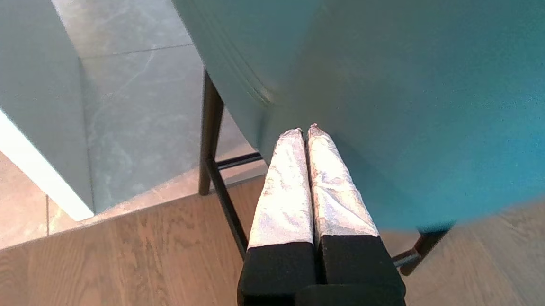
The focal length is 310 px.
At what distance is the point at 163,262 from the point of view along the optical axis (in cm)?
72.3

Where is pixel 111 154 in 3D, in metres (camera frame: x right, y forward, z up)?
(-0.454, 0.873, -0.004)

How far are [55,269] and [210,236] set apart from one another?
343 mm

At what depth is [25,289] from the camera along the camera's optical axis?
657 mm

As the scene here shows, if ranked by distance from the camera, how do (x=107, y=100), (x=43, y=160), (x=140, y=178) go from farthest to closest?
(x=107, y=100), (x=140, y=178), (x=43, y=160)

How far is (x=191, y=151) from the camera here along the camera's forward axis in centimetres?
90.9

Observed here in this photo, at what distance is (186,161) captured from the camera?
2.914 ft

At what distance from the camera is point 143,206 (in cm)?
79.3

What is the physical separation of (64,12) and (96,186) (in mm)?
844

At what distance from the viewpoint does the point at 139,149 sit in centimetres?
89.2

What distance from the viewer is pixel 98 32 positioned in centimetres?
117.8

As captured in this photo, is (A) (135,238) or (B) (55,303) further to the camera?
(A) (135,238)

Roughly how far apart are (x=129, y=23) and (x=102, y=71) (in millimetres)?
290

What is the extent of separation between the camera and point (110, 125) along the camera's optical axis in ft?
3.060

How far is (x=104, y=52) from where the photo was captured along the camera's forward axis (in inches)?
44.04

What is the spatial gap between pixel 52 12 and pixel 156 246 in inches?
28.56

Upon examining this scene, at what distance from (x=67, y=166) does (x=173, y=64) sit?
1.903 feet

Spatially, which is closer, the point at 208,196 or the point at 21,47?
the point at 21,47

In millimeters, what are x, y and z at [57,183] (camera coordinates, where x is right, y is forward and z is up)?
(-423, 609, -60)

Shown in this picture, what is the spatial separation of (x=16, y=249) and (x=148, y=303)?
1.079ft

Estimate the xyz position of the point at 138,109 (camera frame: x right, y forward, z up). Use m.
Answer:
(-0.422, 0.979, 0.137)

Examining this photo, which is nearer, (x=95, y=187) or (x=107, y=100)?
(x=95, y=187)

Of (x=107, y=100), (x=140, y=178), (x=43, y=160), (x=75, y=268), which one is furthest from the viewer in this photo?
(x=107, y=100)
